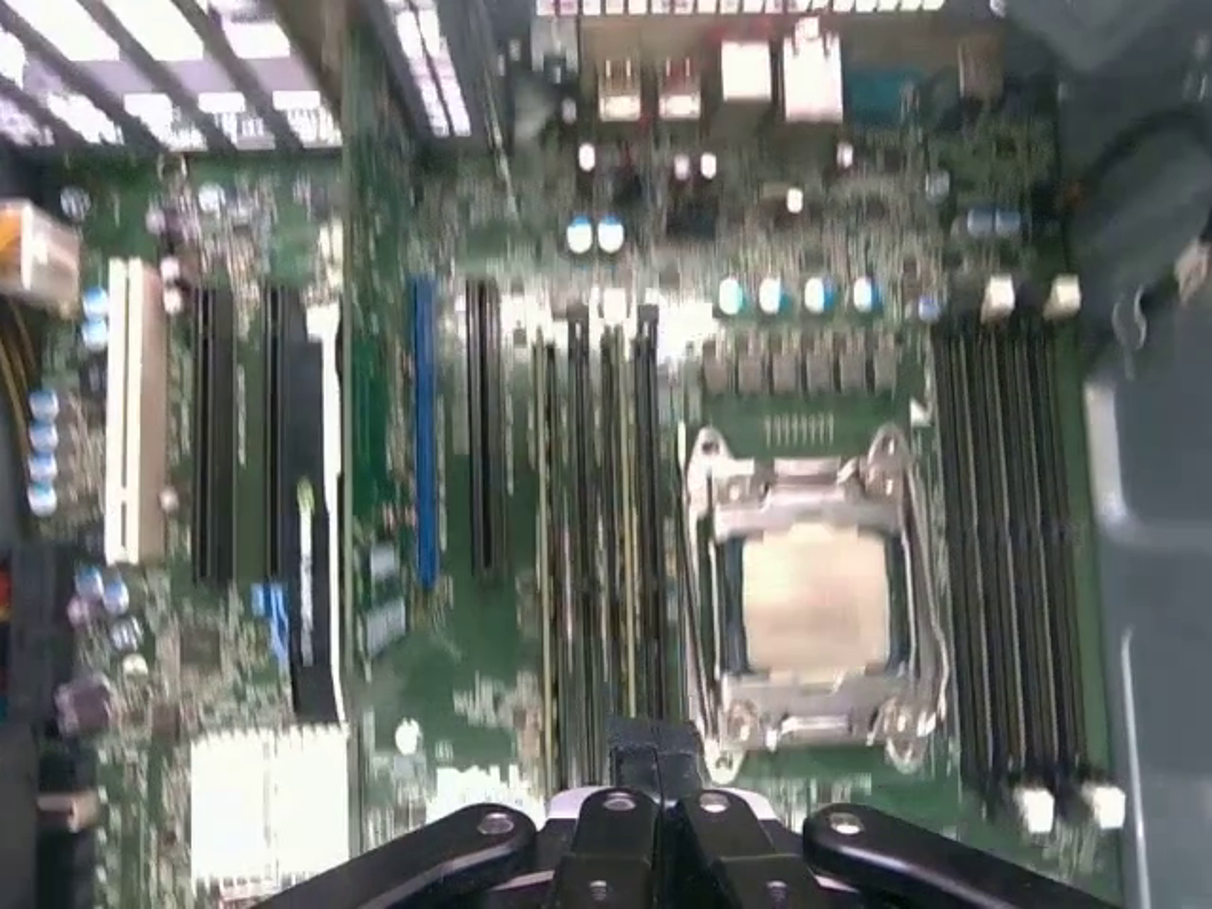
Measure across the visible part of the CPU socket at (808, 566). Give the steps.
Physical span ≈ 8.4 cm
Edges: (801, 458), (821, 743)
Apparent span = √((821 - 801)² + (743 - 458)²) = 286 px
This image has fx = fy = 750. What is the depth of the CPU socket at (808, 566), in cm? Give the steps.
Distance = focal length · physical span / apparent span = 750 · 8.4 / 286 = 22.0 cm
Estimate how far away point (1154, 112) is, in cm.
19.6
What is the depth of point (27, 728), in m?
0.19
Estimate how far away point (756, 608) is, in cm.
22.0
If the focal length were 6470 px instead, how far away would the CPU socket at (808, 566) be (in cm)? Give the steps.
Distance = focal length · physical span / apparent span = 6470 · 8.4 / 286 = 190.0 cm
